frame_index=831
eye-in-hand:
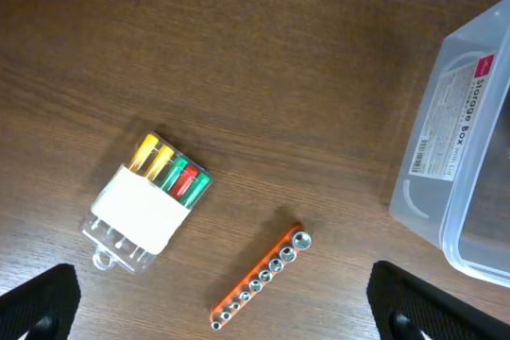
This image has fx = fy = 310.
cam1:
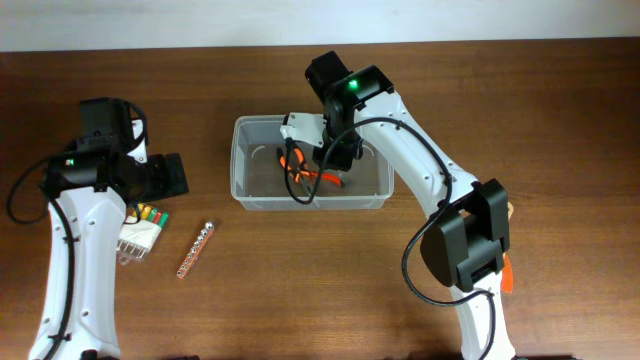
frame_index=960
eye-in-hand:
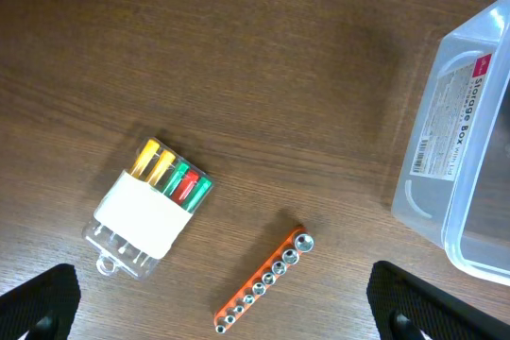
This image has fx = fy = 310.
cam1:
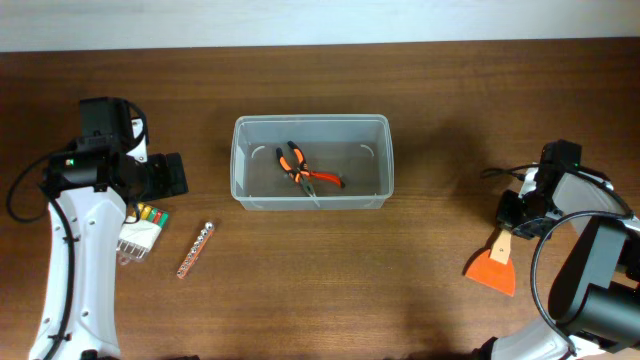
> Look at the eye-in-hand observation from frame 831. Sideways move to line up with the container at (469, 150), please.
Right: 13.8 cm
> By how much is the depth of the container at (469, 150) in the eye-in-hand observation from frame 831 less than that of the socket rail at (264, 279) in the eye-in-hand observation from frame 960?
9.7 cm
